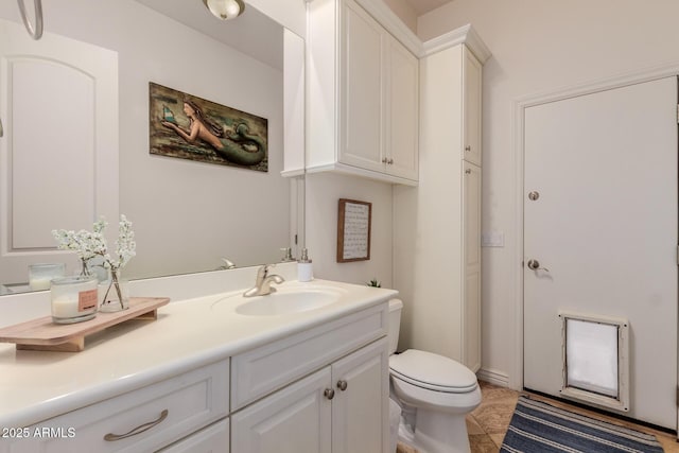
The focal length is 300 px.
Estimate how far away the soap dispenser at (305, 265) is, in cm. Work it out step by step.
Edge pixels: (303, 248), (305, 281)
True size ≈ 17.6 cm
Size in the image = √((305 − 303)² + (281 − 248)²) = 33 px
Depth = focal length × true size ÷ size in the image = 300 × 17.6 ÷ 33 = 160.0 cm
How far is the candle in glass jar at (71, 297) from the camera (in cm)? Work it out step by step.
Edge pixels: (74, 276), (74, 323)
True size ≈ 11.7 cm
Size in the image = 323 − 276 = 47 px
Depth = focal length × true size ÷ size in the image = 300 × 11.7 ÷ 47 = 74.7 cm
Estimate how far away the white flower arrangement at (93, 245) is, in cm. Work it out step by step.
Edge pixels: (58, 247), (134, 230)
True size ≈ 22.8 cm
Size in the image = √((134 − 58)² + (247 − 230)²) = 78 px
Depth = focal length × true size ÷ size in the image = 300 × 22.8 ÷ 78 = 87.7 cm
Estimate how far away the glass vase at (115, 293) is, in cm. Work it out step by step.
Edge pixels: (110, 269), (110, 312)
True size ≈ 12.8 cm
Size in the image = 312 − 269 = 43 px
Depth = focal length × true size ÷ size in the image = 300 × 12.8 ÷ 43 = 89.3 cm
